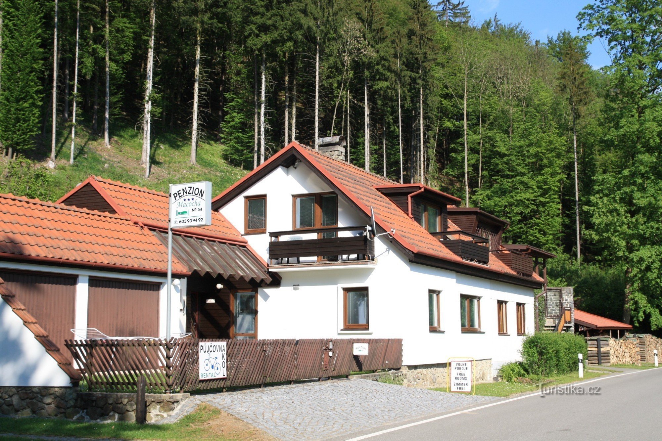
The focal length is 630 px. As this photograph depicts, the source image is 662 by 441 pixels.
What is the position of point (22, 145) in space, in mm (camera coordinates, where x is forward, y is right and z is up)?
(37219, -18362, 4490)

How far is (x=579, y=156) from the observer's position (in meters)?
61.2

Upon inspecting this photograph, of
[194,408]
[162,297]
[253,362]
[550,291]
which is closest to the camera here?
[194,408]

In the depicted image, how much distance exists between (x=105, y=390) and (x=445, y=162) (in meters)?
60.3

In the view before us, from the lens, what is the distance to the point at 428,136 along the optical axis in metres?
59.9

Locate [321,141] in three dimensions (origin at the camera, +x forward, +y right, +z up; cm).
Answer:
(2780, -42, 350)

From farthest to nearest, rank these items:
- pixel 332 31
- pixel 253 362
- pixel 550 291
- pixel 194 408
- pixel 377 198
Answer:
pixel 332 31
pixel 550 291
pixel 377 198
pixel 253 362
pixel 194 408

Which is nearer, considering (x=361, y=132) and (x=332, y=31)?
(x=332, y=31)

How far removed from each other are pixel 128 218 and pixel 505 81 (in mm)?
54951

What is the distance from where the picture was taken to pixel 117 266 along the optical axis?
16062 mm

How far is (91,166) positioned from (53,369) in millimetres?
30025

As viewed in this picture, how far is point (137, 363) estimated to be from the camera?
12.2m

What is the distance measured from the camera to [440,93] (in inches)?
2542

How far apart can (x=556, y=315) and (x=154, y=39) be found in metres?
36.7

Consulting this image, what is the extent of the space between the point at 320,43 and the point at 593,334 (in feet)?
94.5

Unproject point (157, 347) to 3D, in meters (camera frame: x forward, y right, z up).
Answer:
(12.12, -3.37, -2.47)

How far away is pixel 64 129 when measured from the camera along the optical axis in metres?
44.6

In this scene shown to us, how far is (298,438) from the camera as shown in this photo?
34.6 ft

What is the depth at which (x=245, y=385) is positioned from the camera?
13781mm

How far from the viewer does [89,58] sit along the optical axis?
4512 centimetres

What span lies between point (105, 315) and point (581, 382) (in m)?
16.9

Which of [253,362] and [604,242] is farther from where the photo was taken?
[604,242]
